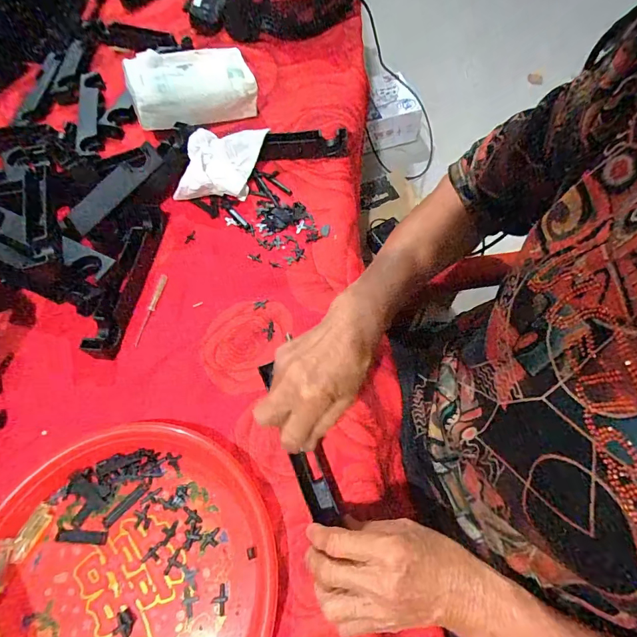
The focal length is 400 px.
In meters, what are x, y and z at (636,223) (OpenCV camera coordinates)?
(0.161, -0.048, 0.202)

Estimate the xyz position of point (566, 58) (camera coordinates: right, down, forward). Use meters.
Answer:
(0.884, -0.927, 1.420)

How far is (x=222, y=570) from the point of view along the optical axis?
33.0 centimetres

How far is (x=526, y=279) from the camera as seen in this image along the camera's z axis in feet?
0.874

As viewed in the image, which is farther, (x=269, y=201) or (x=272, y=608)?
(x=269, y=201)

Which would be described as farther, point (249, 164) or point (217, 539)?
point (249, 164)

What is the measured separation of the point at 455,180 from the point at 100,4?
0.815 m

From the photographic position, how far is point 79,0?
0.743 m

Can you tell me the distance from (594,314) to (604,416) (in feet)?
0.177

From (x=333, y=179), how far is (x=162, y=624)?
1.696ft

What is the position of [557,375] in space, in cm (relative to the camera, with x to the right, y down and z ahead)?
(14.2, 3.4, 23.6)

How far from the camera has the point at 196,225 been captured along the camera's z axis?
1.680 ft

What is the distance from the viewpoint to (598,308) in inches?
8.42

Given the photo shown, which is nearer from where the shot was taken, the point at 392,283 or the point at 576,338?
the point at 576,338

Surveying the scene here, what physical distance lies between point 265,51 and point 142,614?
2.562 ft

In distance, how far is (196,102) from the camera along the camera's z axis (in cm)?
54.9

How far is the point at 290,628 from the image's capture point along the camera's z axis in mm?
310

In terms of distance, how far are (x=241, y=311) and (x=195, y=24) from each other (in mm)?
596

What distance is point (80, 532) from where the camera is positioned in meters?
0.349

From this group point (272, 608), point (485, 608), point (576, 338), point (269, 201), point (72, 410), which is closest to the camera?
point (576, 338)

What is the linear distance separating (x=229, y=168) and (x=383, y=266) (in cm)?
27.9

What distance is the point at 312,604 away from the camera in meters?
0.318

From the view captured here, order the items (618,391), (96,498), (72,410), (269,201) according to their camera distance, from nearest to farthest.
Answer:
(618,391)
(96,498)
(72,410)
(269,201)
